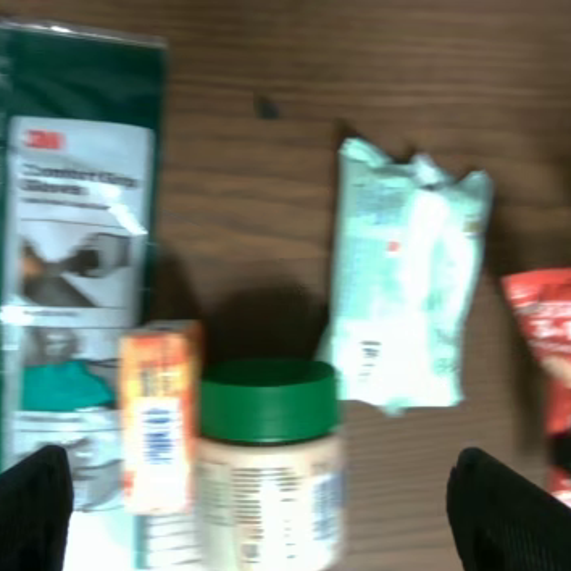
Q: Need the left-right offset of the red packet wrt the fingertips. Reply in plain English.
A: Relative to the jaws, the side-to-side position of the red packet is 0.143 metres to the right.
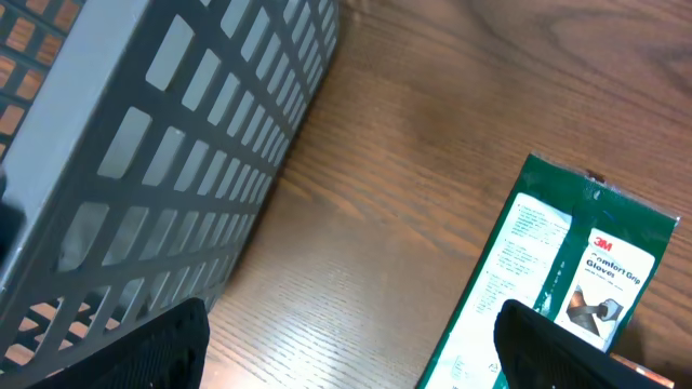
Q: Need the left-right offset of the packet at (575, 247) wrt the fingertips. Reply in plain English.
A: Relative to the jaws, the side-to-side position of the packet at (575, 247) is 0.202 metres to the right.
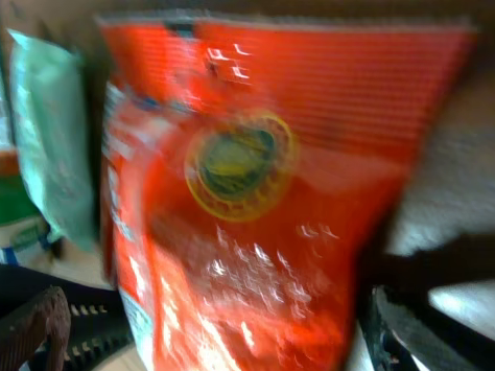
Q: Need the left-right offset of the pale green pouch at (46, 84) wrt the fingertips. Reply in plain English.
A: Relative to the jaws, the side-to-side position of the pale green pouch is 0.087 metres to the left.
